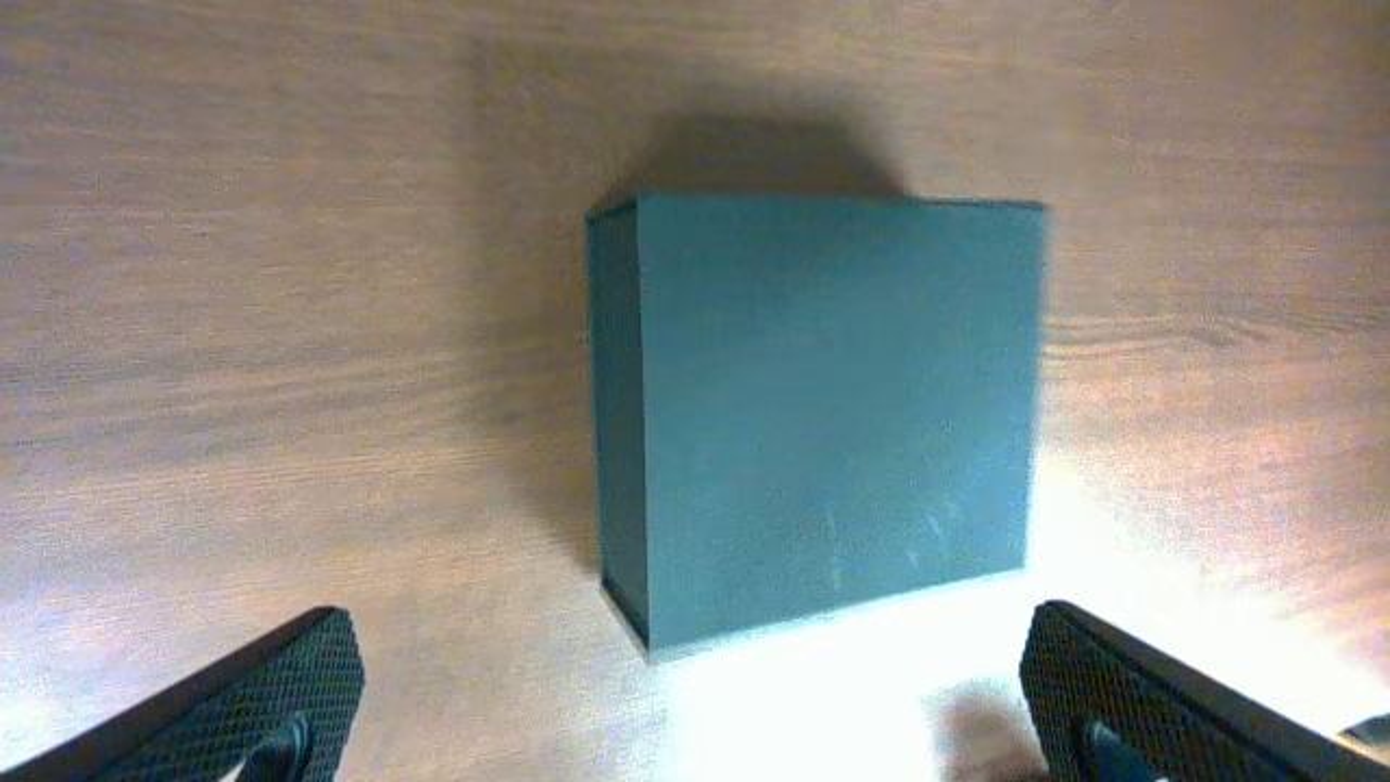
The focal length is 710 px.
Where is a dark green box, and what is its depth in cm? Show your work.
Location: (813, 324)
Opposite edges: (817, 198), (817, 611)
Size in pixels = 611 - 198 = 413 px
True size ~ 17.6 cm
Distance = focal length * true size / size in pixels = 710 * 17.6 / 413 = 30.3 cm
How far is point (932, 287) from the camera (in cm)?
31.2
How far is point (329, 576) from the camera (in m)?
0.314
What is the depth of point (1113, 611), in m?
0.516
